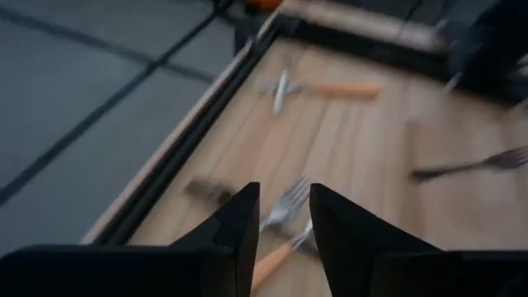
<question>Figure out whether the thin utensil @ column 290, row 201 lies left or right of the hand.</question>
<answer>right</answer>
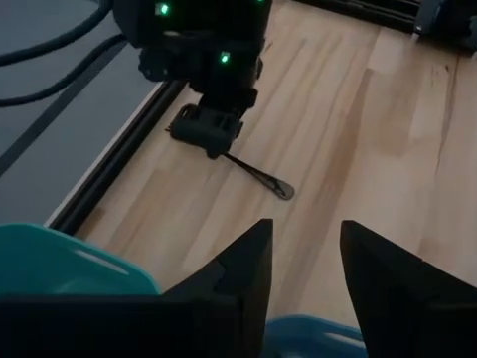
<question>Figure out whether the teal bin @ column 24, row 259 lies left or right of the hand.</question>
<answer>left</answer>
